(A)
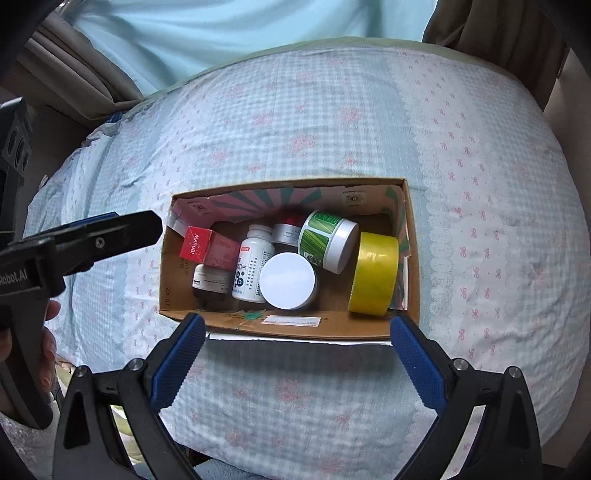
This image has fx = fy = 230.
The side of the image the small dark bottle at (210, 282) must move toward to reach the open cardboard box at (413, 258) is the right.
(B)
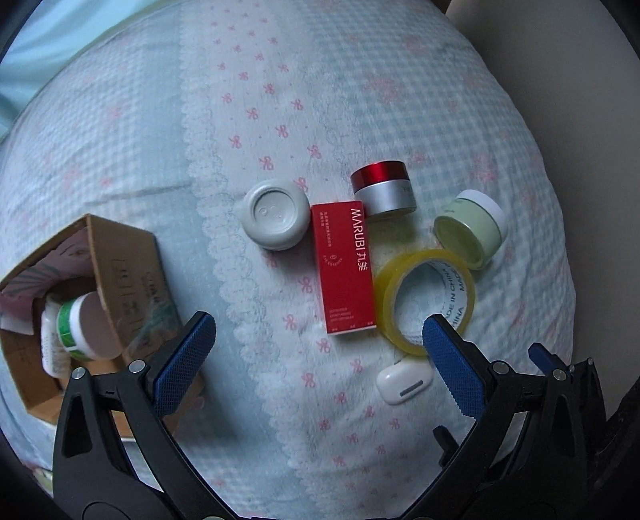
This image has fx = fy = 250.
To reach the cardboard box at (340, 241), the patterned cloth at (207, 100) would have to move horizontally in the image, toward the right.
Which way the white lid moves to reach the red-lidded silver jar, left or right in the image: right.
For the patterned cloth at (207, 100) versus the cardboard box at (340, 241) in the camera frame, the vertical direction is up.
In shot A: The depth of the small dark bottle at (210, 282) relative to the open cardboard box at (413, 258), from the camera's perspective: farther.
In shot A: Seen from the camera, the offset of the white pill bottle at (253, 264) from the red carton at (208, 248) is 4.7 cm to the right, 2.0 cm down and 4.2 cm forward.
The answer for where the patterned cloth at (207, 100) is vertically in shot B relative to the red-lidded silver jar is up.
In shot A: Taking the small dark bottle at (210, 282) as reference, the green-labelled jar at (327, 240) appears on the right side in the photo.
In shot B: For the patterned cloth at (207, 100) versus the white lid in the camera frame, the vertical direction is up.
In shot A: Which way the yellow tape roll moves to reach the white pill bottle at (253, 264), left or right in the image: left.
